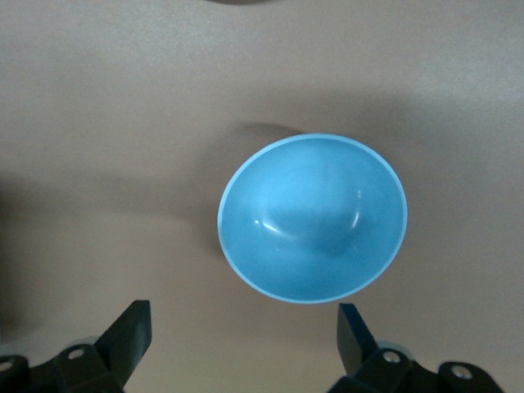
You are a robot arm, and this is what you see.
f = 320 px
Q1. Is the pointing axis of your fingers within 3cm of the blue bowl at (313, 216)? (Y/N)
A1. N.

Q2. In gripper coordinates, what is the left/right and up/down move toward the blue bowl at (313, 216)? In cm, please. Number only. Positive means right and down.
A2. 5.3, -3.8

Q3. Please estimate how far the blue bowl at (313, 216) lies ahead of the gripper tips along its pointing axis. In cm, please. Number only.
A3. 11.8

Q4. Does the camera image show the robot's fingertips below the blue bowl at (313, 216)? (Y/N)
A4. Y.

